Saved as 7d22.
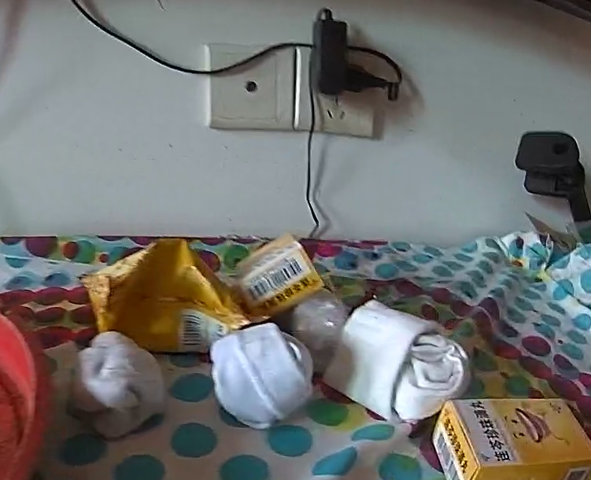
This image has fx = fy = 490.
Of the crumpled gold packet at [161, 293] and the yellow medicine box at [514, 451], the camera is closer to the yellow medicine box.
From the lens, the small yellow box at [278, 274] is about 31 cm away.
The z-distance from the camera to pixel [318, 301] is 32 cm.
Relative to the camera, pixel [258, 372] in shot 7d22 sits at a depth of 23 cm.
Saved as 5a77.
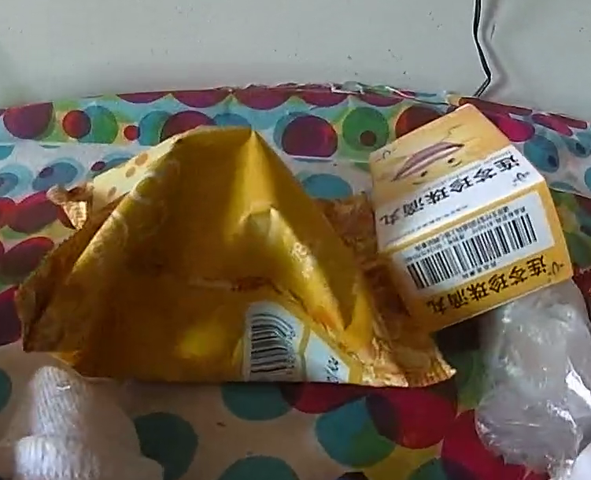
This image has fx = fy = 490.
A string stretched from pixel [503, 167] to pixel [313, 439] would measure 9 cm.
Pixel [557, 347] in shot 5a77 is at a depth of 12 cm.
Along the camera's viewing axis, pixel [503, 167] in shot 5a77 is 13 cm out.
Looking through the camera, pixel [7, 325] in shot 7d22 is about 24 cm away.
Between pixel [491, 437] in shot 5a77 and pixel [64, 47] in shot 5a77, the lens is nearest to pixel [491, 437] in shot 5a77.
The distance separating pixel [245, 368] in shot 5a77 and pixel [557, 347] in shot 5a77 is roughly 9 cm.
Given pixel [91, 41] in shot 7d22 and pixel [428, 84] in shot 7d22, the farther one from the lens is pixel [428, 84] in shot 7d22.
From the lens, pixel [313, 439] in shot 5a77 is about 13 cm away.
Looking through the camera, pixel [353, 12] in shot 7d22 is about 46 cm away.
